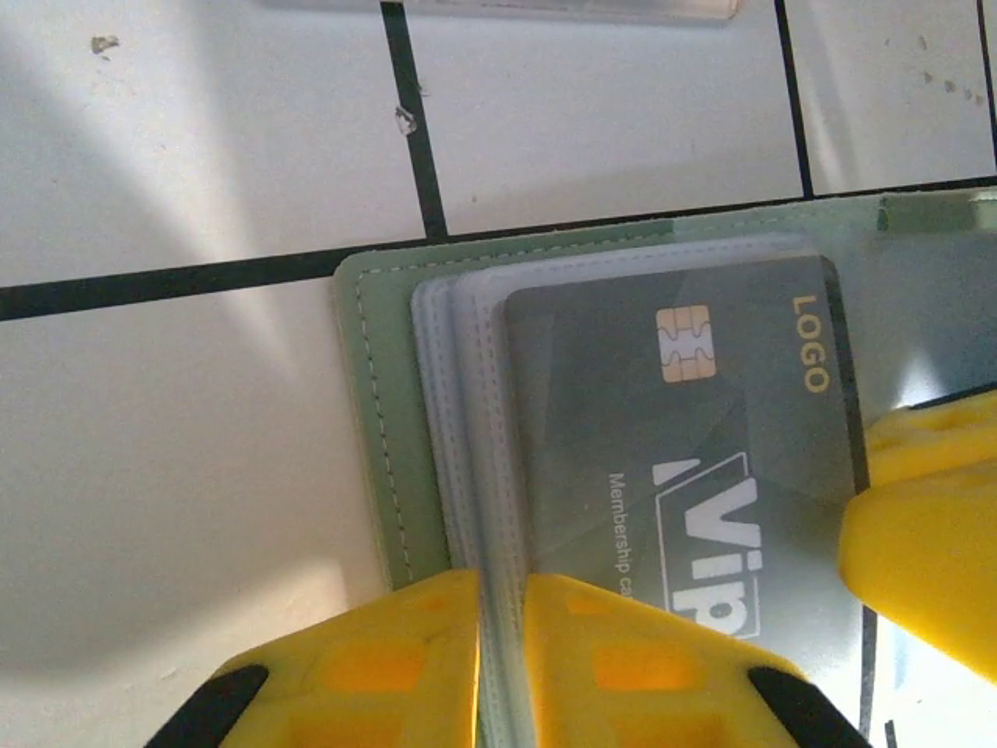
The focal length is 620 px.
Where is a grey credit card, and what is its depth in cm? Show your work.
Pixel: (687, 405)
Endpoints: (528, 496), (863, 459)
Span in pixels = sqrt((863 - 528)^2 + (496 - 459)^2) = 337 px
Real span: about 5.4 cm
Distance from the camera = focal length * real span / span in pixels = 620 * 5.4 / 337 = 9.9 cm
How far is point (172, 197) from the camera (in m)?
0.083
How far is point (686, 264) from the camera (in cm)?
9.6
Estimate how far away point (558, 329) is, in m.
0.093
